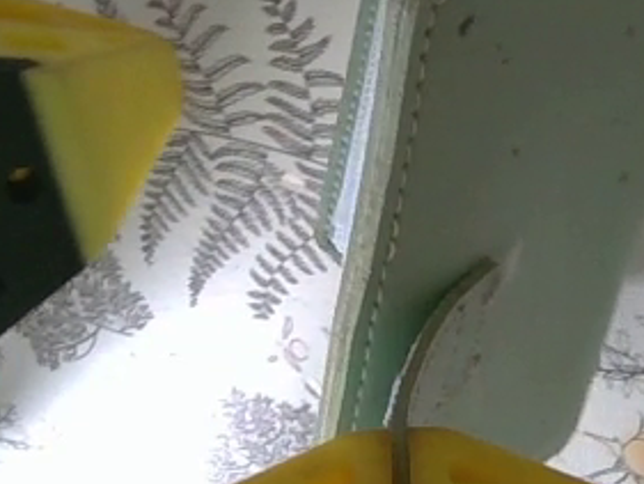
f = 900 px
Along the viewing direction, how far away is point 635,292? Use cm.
Around 19.0 cm.
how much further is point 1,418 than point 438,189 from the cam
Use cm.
Around 23.0 cm.
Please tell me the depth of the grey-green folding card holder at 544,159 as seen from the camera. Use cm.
Around 12.1 cm.
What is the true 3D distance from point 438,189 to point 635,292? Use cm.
Around 10.5 cm.
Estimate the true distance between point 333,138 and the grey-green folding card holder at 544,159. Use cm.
Around 10.0 cm.
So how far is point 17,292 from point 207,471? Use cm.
Around 14.8 cm.
